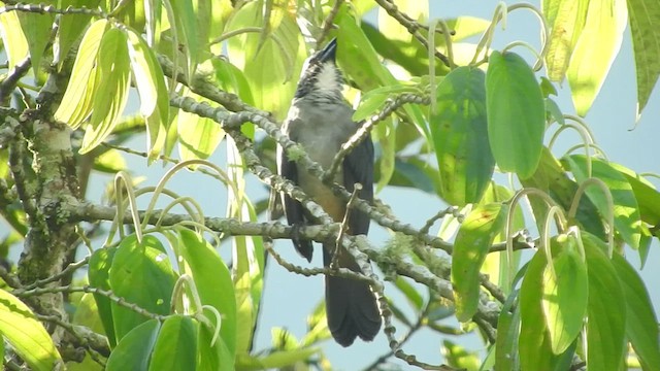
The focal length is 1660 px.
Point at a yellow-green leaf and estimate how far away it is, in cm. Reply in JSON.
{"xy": [108, 88], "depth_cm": 118.0}
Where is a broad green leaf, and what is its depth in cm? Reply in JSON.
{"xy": [462, 136], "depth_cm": 115.2}
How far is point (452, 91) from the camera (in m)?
1.162
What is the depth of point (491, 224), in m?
1.169
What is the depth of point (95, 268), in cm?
124.0
